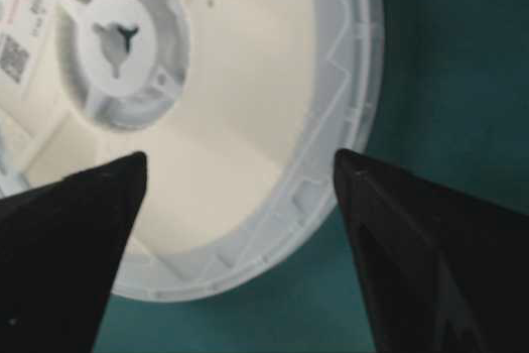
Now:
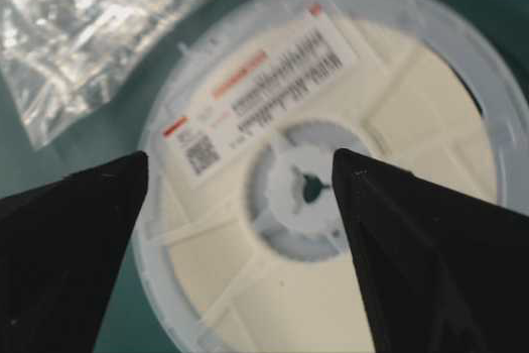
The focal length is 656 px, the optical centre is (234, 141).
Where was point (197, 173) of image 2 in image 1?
[18, 82]
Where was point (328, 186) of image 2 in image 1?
[136, 29]
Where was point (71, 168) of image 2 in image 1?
out of view
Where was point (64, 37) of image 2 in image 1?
out of view
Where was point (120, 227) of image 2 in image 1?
on the gripper
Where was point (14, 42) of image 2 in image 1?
out of view
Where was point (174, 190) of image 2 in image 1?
[5, 110]
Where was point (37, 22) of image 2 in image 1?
out of view
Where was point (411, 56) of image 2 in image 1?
out of view
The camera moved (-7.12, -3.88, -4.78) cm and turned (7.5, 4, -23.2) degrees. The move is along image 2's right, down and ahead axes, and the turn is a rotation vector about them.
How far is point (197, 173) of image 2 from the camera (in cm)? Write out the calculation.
Match in image 1: (18, 82)
Lens distortion: small
Corrected for the turn = (18, 82) rotated by (-7.5, -4, 23.2) degrees = (-6, 75)
Shift in x = -6 − 197 = -203 px
Pixels from centre = -6 − 234 = -240 px
Depth = (focal length × move right − pixels from centre × move ahead) / shift = (656 × (-7.12) − (-240) × (-4.78)) / (-203) = (-4670.72 − 1147.2) / (-203) = -5817.92 / (-203) = 28.7 cm
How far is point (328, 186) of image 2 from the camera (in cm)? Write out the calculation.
Match in image 1: (136, 29)
Lens distortion: small
Corrected for the turn = (136, 29) rotated by (-7.5, -4, 23.2) degrees = (127, 75)
Shift in x = 127 − 328 = -201 px
Pixels from centre = 127 − 234 = -107 px
Depth = (focal length × move right − pixels from centre × move ahead) / shift = (656 × (-7.12) − (-107) × (-4.78)) / (-201) = (-4670.72 − 511.46) / (-201) = -5182.18 / (-201) = 25.8 cm
